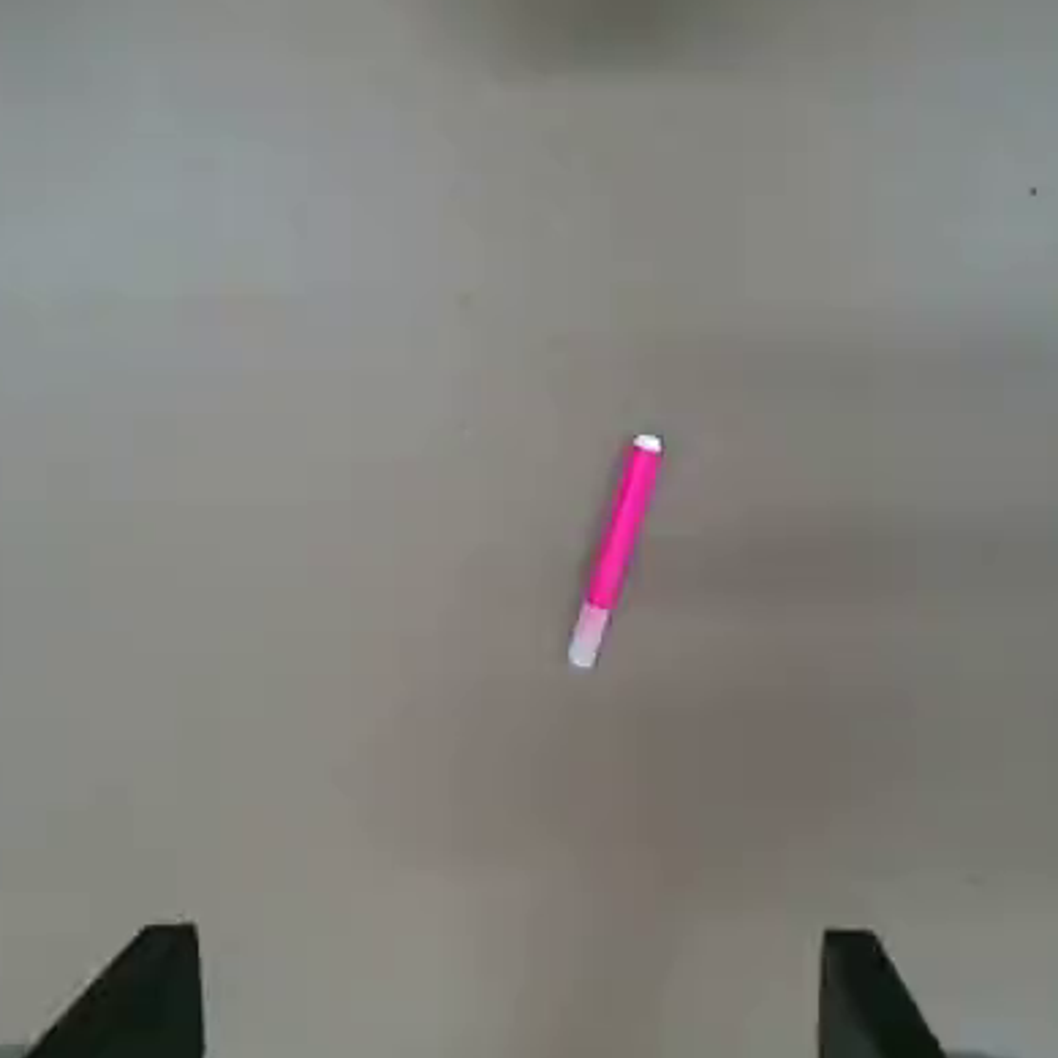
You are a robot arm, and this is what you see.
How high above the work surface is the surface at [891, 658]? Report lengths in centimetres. It's 0.0 cm up.
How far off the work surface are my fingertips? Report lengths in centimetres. I'd estimate 42.7 cm.
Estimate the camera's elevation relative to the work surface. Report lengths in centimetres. The camera is at 56.3 cm.
